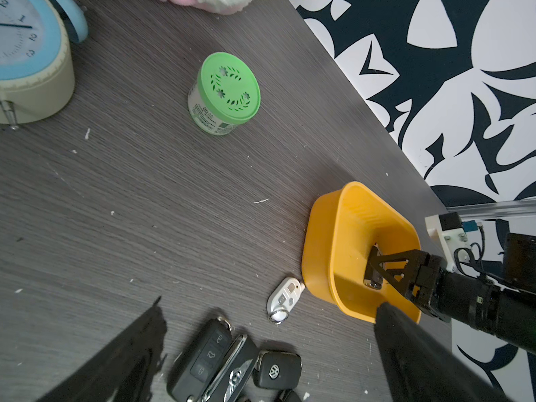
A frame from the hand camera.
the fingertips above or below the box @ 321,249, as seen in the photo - below
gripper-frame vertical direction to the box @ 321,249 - down
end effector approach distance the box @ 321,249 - 0.159 meters
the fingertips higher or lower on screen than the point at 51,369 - higher
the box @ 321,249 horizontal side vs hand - right
